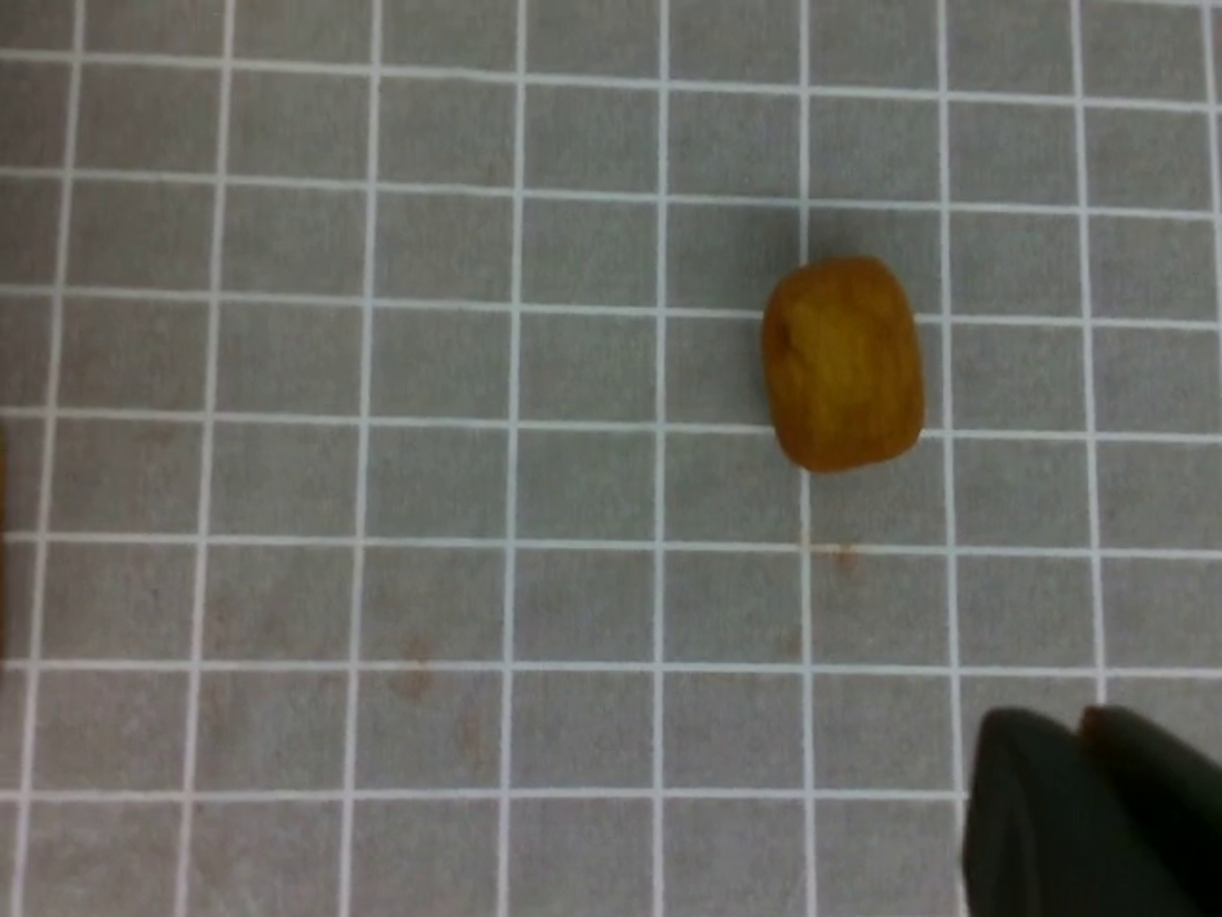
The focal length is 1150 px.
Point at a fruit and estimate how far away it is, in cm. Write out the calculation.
Position in the image: (841, 365)
Edge pixels: (828, 260), (857, 467)
Apparent size = √((857 − 828)² + (467 − 260)²) = 209 px
Real size ≈ 6.7 cm
Depth = focal length × real size ÷ apparent size = 1150 × 6.7 ÷ 209 = 36.9 cm
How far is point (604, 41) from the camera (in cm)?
41.4
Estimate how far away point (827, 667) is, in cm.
39.6
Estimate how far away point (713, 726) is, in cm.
38.8
